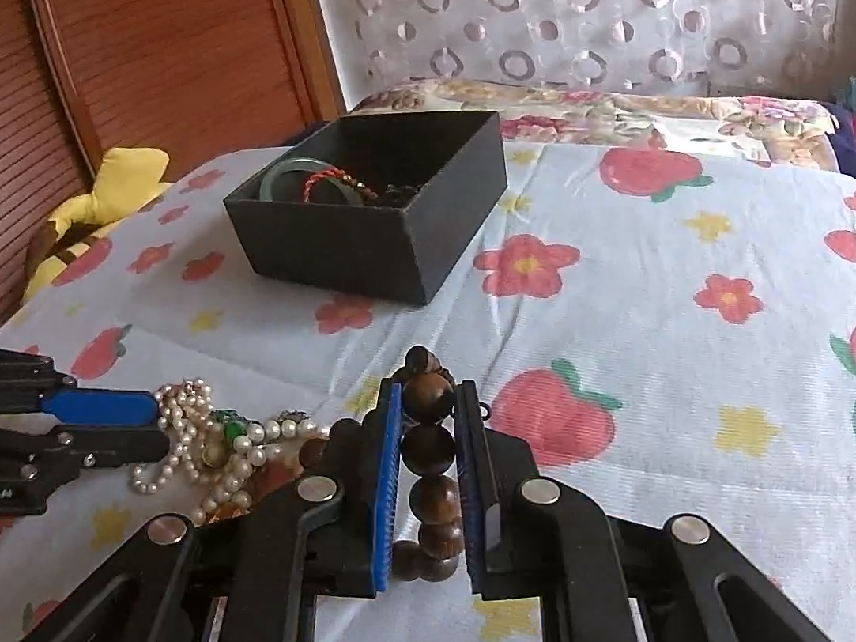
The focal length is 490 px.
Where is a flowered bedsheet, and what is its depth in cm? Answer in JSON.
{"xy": [735, 126], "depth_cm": 96.1}
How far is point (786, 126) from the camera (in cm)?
88.1
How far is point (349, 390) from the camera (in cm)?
20.6
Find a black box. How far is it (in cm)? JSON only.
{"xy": [357, 251], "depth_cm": 23.7}
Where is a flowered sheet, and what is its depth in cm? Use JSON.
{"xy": [726, 340], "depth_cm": 18.2}
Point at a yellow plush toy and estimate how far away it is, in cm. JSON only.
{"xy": [129, 175], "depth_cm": 66.4}
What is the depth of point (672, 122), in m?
1.03
